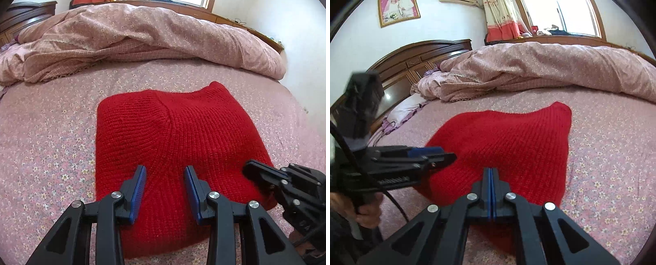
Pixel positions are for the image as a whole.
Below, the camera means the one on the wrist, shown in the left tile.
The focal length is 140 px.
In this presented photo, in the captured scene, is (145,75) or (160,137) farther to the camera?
(145,75)

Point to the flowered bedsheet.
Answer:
(43,145)

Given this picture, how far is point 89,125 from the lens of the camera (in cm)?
21.7

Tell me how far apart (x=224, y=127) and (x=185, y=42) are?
0.35 meters

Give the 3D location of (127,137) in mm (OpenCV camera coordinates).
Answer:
(-35, 5, 130)

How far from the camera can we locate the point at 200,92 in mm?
238

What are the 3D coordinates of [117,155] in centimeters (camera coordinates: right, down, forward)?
(-4.2, 2.1, 12.1)

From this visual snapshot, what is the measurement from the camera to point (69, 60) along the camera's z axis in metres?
0.29

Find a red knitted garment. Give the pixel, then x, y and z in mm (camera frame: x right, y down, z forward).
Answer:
(176, 141), at (13, 9, 135)

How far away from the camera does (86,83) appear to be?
288 mm

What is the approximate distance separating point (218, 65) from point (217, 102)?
359mm

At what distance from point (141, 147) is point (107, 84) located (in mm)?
241

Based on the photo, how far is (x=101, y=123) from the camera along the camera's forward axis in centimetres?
13.8

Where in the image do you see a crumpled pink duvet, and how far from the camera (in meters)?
(143,37), 0.303 meters

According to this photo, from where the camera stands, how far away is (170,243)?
79mm

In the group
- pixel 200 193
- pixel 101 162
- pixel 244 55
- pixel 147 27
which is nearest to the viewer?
pixel 200 193

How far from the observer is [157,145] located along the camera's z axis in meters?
0.13

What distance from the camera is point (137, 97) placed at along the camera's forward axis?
0.577ft

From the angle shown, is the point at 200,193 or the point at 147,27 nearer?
the point at 200,193

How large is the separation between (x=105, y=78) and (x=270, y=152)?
1.425ft
